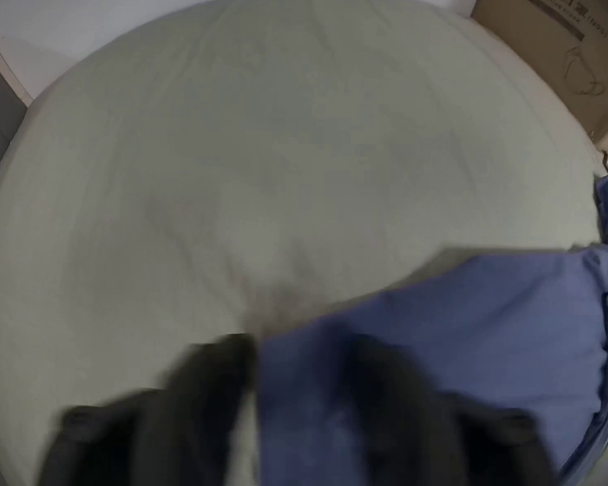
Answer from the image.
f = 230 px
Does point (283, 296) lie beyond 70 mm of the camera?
yes

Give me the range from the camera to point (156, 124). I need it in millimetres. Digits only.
155

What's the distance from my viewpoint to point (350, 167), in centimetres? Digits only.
13.9

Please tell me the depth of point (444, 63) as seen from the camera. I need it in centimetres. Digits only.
20.2

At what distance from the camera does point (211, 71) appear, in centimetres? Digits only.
18.0

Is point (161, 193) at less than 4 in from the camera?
no

